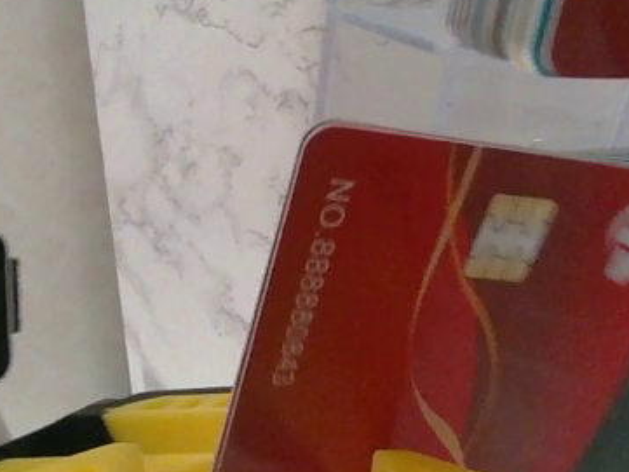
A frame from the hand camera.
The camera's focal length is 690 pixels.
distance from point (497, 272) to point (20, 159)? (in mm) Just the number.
501
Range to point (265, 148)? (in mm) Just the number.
307
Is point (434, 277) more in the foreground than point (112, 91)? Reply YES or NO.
YES
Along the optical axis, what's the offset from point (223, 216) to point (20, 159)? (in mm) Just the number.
159
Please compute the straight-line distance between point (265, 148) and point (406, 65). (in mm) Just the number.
101
